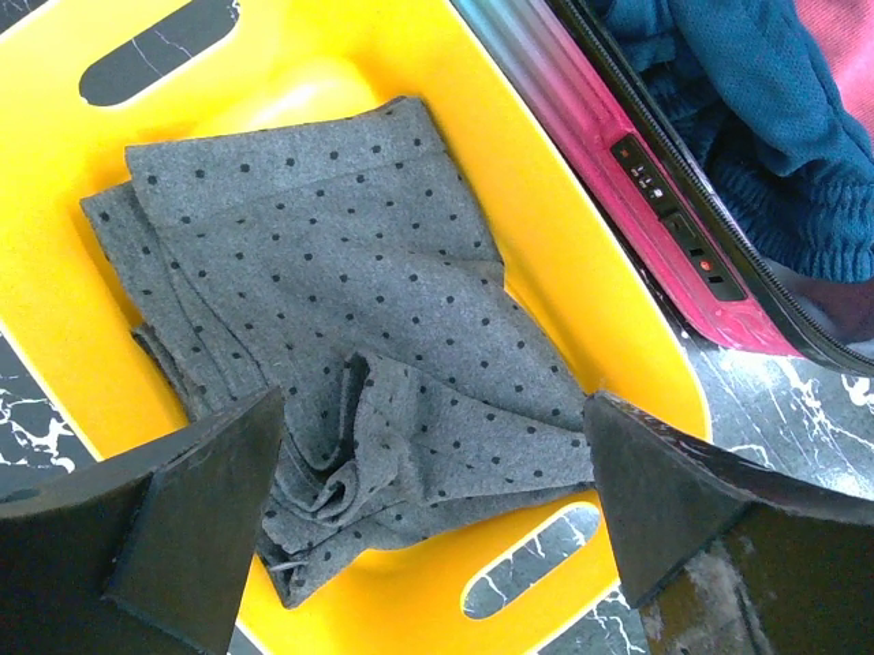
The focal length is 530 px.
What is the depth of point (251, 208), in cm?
26.6
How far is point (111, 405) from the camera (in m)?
0.219
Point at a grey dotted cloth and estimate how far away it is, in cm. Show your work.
Pixel: (357, 314)
Opposite edges: (238, 134), (450, 530)
Apparent size = sqrt((450 - 238)^2 + (530 - 134)^2) = 449 px
Physical size ≈ 23.4 cm
Depth = focal length * physical size / apparent size = 530 * 23.4 / 449 = 27.6 cm
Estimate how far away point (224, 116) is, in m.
0.293
